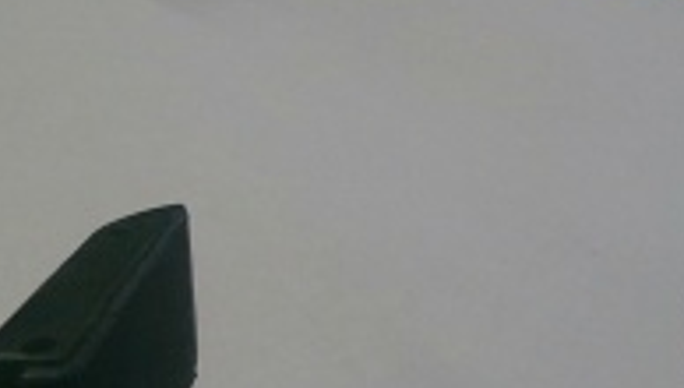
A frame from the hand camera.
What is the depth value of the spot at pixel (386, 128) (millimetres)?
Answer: 258 millimetres
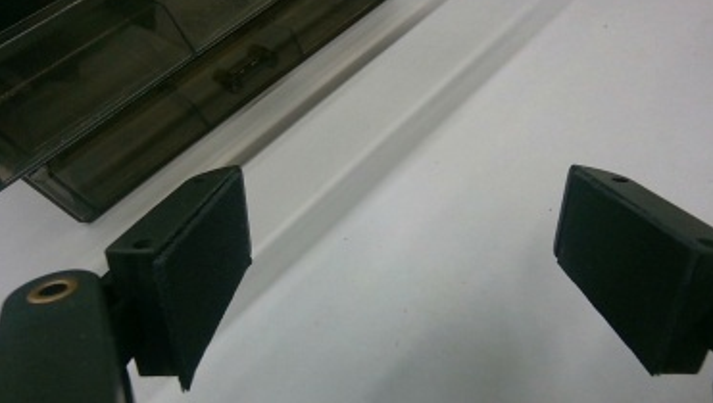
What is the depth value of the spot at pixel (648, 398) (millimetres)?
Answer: 99 millimetres
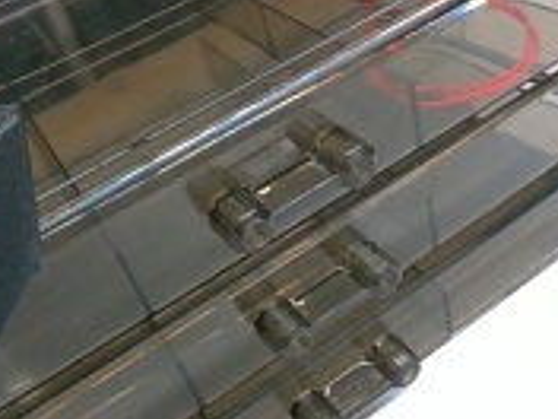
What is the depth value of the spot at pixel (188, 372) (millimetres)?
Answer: 154 millimetres
